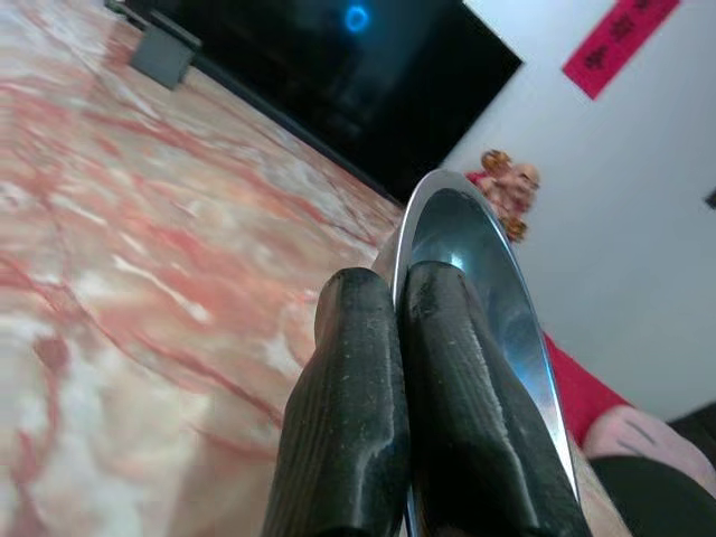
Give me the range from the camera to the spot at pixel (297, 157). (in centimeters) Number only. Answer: 73.4
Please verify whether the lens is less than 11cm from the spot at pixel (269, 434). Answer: no
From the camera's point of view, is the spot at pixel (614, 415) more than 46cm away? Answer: yes
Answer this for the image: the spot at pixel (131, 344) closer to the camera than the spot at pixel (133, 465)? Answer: no
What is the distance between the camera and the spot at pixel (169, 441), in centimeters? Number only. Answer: 21.4
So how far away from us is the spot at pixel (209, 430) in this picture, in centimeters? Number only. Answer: 23.4
